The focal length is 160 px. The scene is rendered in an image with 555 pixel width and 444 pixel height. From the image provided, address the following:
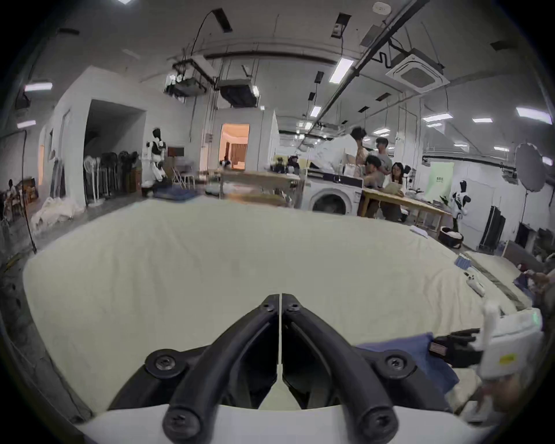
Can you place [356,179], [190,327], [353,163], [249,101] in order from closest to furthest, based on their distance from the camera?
[190,327]
[356,179]
[353,163]
[249,101]

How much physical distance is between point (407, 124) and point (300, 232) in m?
7.484

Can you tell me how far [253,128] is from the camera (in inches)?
219.22

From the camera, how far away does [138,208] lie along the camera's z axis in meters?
0.637

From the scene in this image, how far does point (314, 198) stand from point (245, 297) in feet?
4.397

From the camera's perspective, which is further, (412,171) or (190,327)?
(412,171)

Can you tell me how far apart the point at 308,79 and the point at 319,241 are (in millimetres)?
8128

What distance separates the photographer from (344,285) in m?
0.362

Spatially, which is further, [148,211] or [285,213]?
[285,213]

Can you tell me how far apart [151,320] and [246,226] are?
485 mm

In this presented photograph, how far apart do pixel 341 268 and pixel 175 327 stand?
1.384 feet

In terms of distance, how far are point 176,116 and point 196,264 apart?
6209 mm

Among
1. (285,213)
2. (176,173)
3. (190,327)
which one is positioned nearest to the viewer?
(190,327)

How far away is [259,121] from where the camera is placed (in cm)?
549.5

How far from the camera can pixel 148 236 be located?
0.424m

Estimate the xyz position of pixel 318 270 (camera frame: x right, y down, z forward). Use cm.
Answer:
(10.7, 12.7, 41.5)

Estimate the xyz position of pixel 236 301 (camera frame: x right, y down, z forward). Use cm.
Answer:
(-7.7, 14.7, 28.0)

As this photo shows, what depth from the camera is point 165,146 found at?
2.816 metres

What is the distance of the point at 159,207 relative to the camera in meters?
0.700

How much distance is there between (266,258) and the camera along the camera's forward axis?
43.9 cm

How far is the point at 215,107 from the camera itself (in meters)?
5.120

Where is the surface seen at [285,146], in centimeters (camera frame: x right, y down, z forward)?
(41.1, -389.9, 781.1)

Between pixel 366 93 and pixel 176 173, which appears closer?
pixel 176 173
